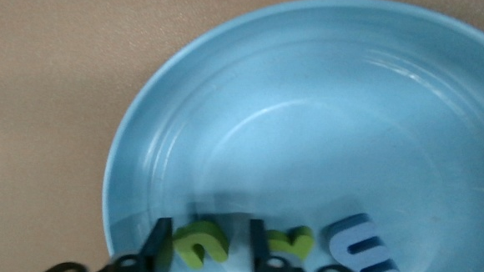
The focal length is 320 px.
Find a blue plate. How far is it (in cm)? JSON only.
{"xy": [313, 113], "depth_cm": 14.8}
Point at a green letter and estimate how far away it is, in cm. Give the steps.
Location: (199, 237)
Edge pixels: (177, 251), (225, 237)
Apparent size = √((225 - 177)² + (251 - 237)²) = 50 px
Actual size ≈ 2.5 cm
Distance from the camera = focal length · actual size / apparent size = 320 · 2.5 / 50 = 16.0 cm
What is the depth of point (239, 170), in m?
0.161
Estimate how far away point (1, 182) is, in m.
0.194
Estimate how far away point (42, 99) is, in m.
0.176
